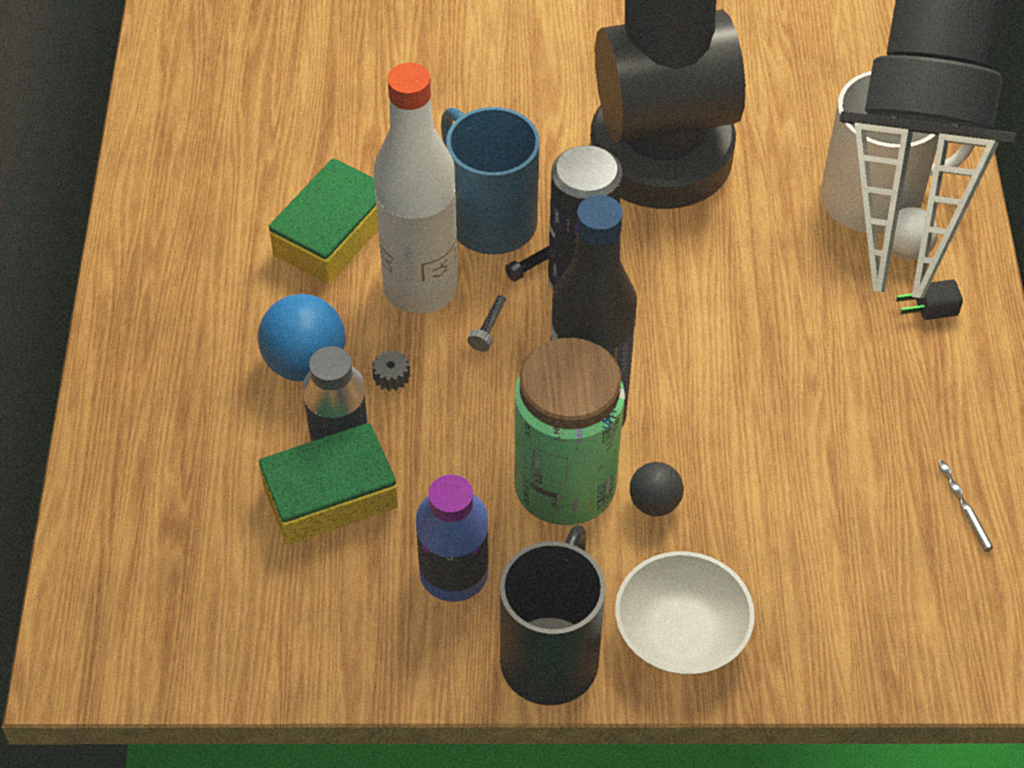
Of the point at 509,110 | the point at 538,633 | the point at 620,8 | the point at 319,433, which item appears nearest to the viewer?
the point at 538,633

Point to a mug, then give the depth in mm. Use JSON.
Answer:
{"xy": [493, 197], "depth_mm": 1478}

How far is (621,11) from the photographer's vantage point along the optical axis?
5.580 ft

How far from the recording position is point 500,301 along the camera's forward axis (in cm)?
148.9

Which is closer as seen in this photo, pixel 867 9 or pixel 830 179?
pixel 830 179

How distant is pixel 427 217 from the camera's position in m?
1.41

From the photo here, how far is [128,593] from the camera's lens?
4.425 ft

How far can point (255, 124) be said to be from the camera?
1.62 m

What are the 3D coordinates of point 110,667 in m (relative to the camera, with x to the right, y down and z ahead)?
(-0.279, 0.197, 1.314)

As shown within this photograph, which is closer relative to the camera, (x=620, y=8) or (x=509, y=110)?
(x=509, y=110)

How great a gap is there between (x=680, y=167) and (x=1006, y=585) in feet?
1.41

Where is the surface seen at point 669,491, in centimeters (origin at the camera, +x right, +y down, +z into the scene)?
(11.3, 7.7, 136.0)

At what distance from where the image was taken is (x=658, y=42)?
4.783ft

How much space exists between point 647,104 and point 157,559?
512 mm

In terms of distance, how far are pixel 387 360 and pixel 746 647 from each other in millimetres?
353

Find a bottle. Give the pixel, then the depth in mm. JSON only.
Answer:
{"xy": [452, 540], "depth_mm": 1284}

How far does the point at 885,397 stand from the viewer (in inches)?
57.16

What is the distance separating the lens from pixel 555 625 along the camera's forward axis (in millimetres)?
1330

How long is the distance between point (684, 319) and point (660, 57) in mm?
205
